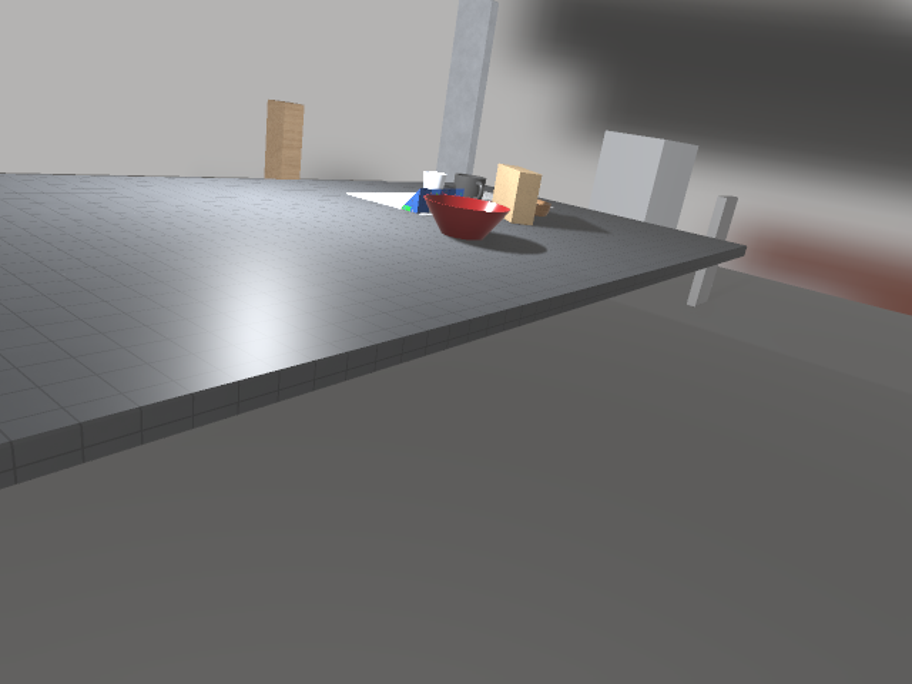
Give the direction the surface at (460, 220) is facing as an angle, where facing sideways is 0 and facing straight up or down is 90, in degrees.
34
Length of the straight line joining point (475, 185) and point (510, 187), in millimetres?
174
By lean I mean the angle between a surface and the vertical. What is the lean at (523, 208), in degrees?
0
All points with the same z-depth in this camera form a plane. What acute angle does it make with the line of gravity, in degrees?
20
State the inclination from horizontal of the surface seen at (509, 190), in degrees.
89
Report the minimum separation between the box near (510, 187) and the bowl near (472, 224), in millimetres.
171
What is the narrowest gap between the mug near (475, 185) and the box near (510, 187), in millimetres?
30
